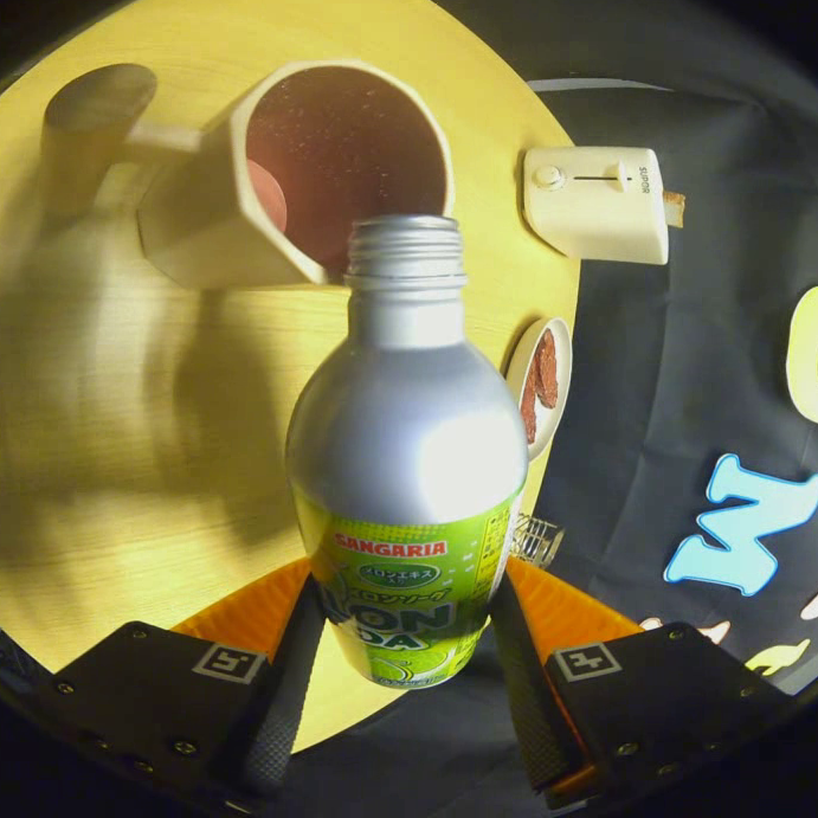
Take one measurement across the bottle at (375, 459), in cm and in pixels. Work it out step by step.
Physical size ≈ 5.9 cm
Endpoints: (289, 482), (521, 421)
Size in pixels = √((521 - 289)² + (482 - 421)²) = 240 px
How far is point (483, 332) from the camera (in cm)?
37.0
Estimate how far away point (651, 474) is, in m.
0.620
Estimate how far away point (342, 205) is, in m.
0.159
